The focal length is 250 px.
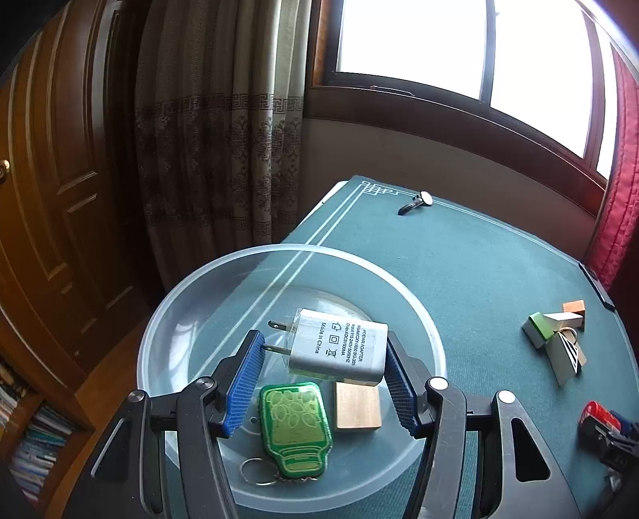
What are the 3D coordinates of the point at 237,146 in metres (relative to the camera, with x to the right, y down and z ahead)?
(-0.242, -0.364, 0.630)

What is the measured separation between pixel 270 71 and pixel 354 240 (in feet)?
1.80

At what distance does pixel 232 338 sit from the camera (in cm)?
19.3

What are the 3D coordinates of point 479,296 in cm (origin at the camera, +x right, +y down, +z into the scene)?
(19.8, 3.3, 25.6)

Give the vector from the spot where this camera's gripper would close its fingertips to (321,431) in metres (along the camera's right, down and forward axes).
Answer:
(0.002, 0.060, -0.009)

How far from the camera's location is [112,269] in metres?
0.76

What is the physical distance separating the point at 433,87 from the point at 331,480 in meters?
0.89

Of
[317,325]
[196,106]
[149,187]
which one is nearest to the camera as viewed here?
[317,325]

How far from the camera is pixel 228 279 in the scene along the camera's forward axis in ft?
0.75

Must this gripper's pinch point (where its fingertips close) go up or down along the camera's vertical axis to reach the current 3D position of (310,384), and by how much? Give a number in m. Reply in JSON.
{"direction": "down", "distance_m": 0.040}

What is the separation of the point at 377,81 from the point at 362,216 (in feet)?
1.83

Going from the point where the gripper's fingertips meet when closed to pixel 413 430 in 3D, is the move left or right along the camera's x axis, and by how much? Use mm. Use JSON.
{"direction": "right", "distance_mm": 30}

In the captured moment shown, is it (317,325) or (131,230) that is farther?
(131,230)

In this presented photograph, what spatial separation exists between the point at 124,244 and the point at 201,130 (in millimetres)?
593

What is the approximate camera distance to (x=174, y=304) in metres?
0.18

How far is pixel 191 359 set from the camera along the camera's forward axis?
0.17m

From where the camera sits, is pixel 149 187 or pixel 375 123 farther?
pixel 149 187

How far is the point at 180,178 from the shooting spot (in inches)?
26.73

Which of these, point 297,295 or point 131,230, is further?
point 131,230

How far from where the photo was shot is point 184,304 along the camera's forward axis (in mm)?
188

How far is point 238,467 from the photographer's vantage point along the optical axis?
11.0 centimetres

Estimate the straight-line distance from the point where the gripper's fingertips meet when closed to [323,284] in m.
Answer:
0.12

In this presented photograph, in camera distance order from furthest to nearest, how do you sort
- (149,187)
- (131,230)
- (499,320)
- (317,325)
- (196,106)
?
(131,230), (149,187), (196,106), (499,320), (317,325)

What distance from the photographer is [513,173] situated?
20.09 inches

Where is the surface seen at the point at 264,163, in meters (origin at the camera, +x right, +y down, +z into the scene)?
(-0.159, -0.309, 0.651)

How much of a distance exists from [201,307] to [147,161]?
0.75 m

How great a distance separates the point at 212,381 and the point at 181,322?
134 mm
